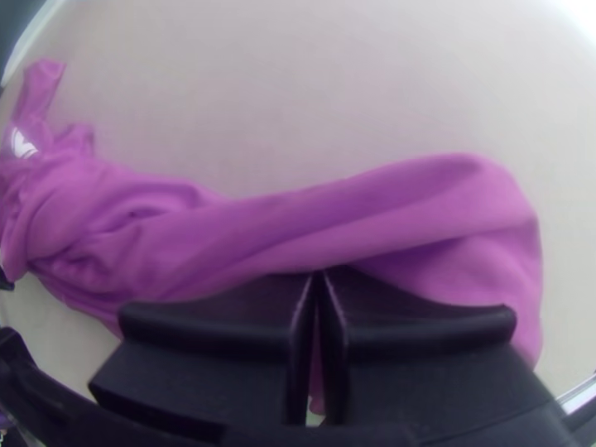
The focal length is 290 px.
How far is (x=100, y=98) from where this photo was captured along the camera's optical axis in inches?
7.09

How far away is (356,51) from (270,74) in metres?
0.051

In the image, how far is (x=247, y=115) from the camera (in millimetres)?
145

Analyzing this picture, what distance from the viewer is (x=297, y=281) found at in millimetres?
84

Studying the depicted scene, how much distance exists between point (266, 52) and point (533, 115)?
162 millimetres

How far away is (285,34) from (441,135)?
0.362 feet

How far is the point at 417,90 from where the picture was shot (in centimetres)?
12.6

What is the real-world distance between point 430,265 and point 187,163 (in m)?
0.133

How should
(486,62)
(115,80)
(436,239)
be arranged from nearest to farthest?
(436,239), (486,62), (115,80)

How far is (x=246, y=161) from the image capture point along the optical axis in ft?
0.466

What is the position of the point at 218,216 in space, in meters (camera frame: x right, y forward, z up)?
(-0.033, 0.118, 0.002)

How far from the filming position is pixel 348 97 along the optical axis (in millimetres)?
133

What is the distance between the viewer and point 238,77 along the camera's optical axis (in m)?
0.149

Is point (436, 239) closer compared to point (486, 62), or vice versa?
point (436, 239)

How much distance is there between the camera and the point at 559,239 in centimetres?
10.1

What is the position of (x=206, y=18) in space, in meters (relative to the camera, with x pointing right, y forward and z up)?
(-0.072, 0.163, 0.148)

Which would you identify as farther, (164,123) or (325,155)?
(164,123)
